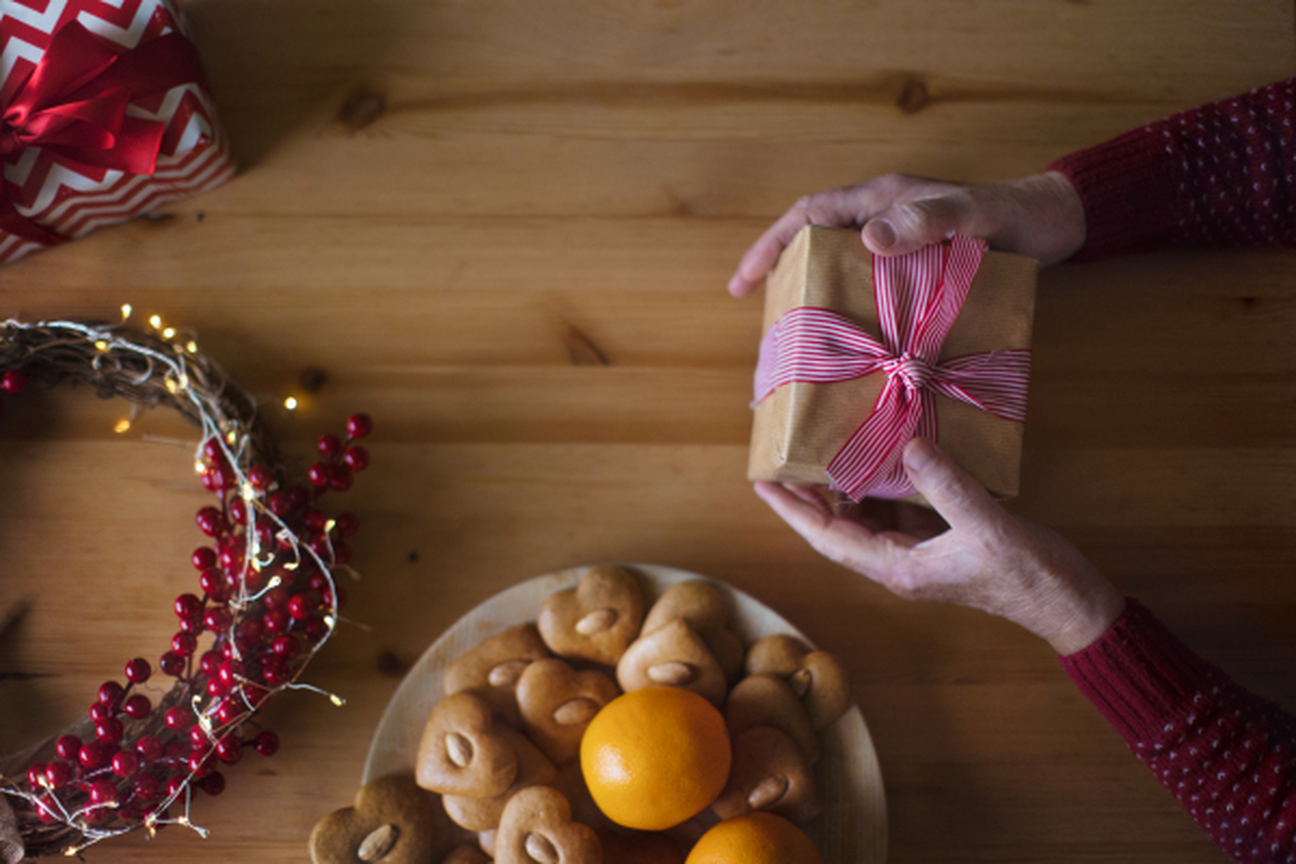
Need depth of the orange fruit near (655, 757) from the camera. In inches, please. about 17.9 inches
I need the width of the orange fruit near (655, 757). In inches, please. about 2.9 inches
